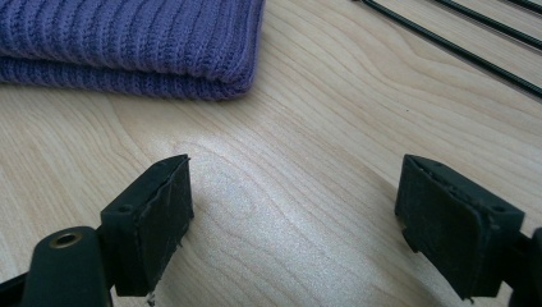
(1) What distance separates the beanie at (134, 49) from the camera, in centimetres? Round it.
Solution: 11 centimetres
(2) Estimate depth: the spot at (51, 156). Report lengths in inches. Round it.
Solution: 5 inches
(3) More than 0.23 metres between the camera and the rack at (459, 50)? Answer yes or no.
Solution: no
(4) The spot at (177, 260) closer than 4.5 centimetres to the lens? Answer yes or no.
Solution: no
